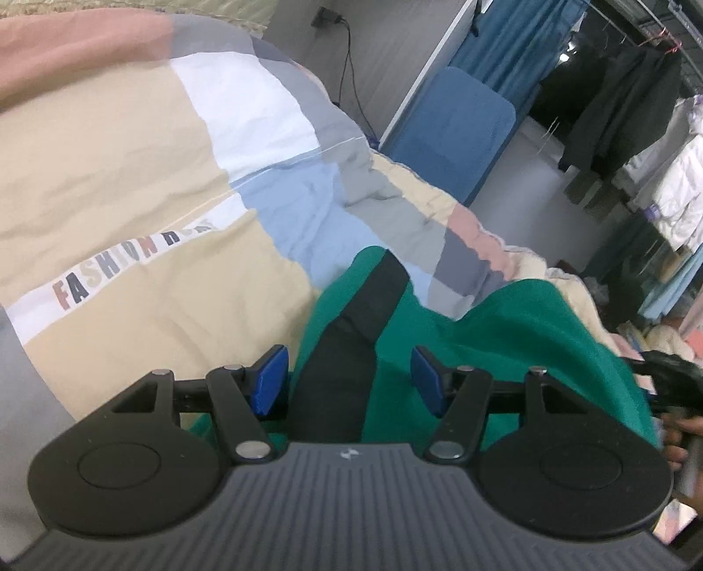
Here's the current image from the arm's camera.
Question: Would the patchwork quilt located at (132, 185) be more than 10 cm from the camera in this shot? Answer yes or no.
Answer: Yes.

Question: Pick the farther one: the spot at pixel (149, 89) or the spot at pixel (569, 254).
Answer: The spot at pixel (569, 254).

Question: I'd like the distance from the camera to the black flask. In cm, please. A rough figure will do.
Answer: Not in frame.

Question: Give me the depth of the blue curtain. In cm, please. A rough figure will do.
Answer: ~167 cm.

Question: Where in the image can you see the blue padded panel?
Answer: (462, 132)

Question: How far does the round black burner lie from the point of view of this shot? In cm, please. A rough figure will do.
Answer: No round black burner visible.

